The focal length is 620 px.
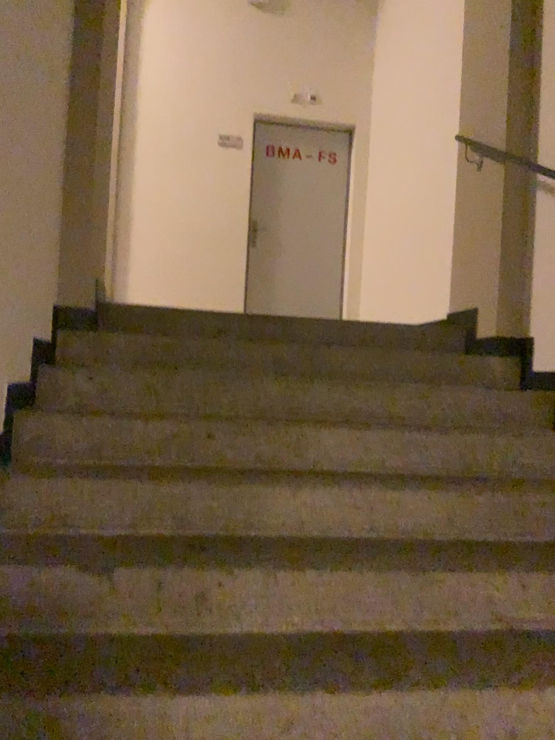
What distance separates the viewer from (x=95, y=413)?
7.31ft

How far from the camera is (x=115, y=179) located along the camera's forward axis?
312 cm

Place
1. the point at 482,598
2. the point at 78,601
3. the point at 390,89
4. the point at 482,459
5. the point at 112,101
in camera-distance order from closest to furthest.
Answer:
the point at 78,601 → the point at 482,598 → the point at 482,459 → the point at 112,101 → the point at 390,89

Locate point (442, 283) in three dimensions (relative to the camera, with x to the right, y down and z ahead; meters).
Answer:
(1.10, -0.52, 4.12)

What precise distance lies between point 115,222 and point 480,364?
1994mm

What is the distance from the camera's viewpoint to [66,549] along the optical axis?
5.39 feet

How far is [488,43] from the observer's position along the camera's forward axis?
3230 mm

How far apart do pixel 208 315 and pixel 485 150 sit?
1.66 metres

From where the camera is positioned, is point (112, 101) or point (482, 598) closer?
point (482, 598)

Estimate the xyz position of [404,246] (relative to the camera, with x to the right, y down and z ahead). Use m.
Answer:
(0.94, -0.85, 4.51)

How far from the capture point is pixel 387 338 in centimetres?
315

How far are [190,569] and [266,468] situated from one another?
602 millimetres

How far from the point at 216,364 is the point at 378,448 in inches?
32.6

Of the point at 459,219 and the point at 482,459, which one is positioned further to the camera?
the point at 459,219

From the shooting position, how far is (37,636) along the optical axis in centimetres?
142

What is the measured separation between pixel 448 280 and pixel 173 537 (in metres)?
2.53

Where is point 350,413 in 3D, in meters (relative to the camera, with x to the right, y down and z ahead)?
(0.29, 0.21, 2.48)

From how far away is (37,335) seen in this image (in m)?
2.16

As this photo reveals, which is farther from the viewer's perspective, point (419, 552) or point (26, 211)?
point (26, 211)

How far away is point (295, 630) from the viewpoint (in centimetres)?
155

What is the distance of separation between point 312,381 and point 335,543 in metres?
0.98

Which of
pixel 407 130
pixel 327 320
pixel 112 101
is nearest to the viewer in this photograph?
pixel 112 101

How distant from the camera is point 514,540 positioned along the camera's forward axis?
6.16 ft
